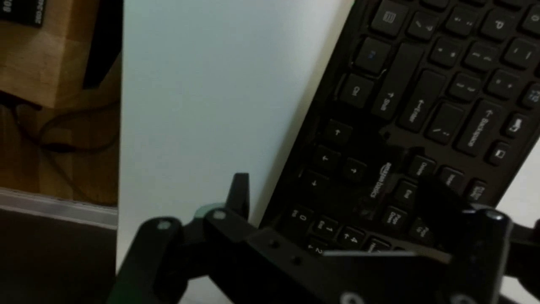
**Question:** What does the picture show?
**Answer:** A black keyboard lies at an angle on a white surface, with dark gripper parts at the bottom and a wooden floor area at the left.

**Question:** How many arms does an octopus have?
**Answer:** Eight arms

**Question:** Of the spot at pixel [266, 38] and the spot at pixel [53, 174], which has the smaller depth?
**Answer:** the spot at pixel [266, 38]

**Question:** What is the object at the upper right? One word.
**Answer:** Keyboard

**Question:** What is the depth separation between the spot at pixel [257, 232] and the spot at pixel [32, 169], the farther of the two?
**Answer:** 102.4 cm

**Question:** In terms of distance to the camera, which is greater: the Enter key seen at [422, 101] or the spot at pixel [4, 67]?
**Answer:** the spot at pixel [4, 67]

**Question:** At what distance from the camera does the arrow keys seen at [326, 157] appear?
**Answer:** 21.0 cm

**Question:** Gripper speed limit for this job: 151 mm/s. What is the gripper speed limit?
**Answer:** 151 mm/s

